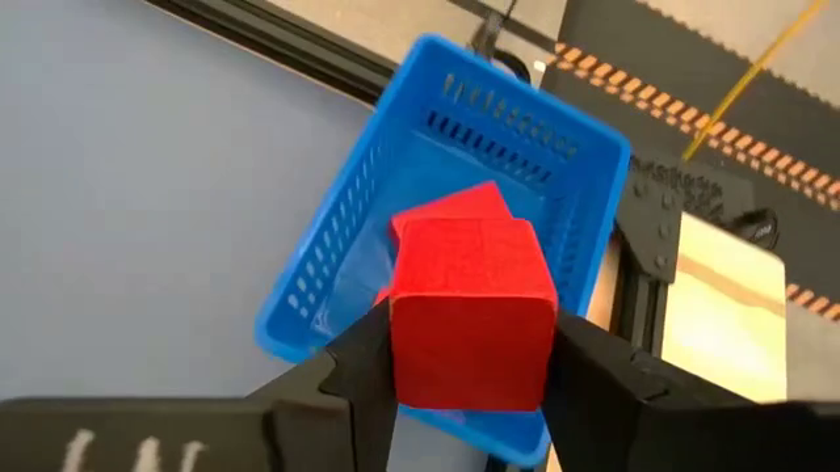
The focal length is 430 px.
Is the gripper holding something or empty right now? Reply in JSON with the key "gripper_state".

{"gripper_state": "holding something"}

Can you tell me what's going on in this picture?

A black gripper holds a red block above a blue slotted basket that has more red items in it, beside a plain grey surface, with orange-and-black striped tape on the floor beyond.

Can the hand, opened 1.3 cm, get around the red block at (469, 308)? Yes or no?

no

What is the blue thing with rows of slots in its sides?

A plastic basket

